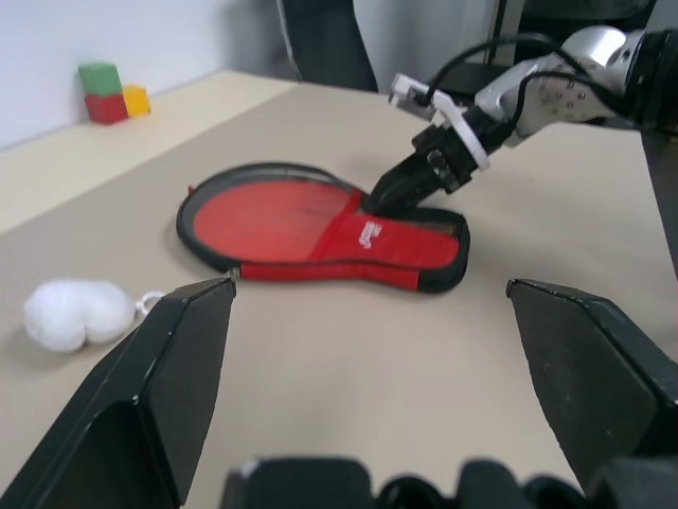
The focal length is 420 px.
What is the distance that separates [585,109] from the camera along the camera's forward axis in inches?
12.77

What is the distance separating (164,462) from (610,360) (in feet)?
0.234

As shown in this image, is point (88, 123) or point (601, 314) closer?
point (601, 314)

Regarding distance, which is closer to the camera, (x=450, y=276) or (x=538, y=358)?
(x=538, y=358)

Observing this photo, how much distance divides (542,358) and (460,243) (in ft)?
0.942

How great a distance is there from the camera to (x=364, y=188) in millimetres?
474

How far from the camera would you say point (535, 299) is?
9.2cm

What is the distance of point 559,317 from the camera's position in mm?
82

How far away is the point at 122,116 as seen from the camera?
644mm

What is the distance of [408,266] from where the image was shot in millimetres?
343

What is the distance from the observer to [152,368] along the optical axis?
0.200 feet

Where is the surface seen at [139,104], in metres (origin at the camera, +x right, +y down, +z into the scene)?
(-0.324, -0.244, 0.672)

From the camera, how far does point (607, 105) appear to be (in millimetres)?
310

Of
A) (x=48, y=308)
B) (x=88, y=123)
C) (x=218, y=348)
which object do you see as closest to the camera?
(x=218, y=348)

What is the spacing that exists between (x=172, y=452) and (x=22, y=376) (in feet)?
0.851

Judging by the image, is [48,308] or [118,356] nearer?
[118,356]

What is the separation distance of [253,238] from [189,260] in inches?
2.30

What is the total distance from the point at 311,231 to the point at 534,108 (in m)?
0.216

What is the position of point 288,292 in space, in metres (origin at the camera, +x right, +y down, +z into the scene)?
(-0.041, 0.029, 0.337)

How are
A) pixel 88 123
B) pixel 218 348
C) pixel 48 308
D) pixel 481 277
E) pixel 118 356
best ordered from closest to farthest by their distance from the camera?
1. pixel 118 356
2. pixel 218 348
3. pixel 48 308
4. pixel 481 277
5. pixel 88 123

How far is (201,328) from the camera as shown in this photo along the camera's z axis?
79 millimetres

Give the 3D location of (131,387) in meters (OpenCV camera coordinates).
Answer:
(-0.029, 0.019, 0.058)
